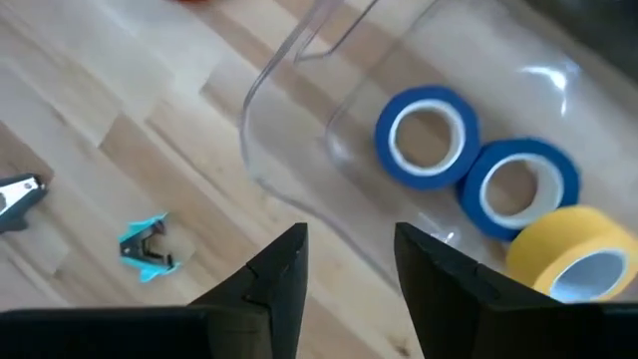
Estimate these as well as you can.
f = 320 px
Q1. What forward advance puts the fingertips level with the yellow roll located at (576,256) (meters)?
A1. approx. 0.042 m

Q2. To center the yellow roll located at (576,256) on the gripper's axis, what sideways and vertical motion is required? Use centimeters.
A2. 11.7 cm to the right; 3.8 cm down

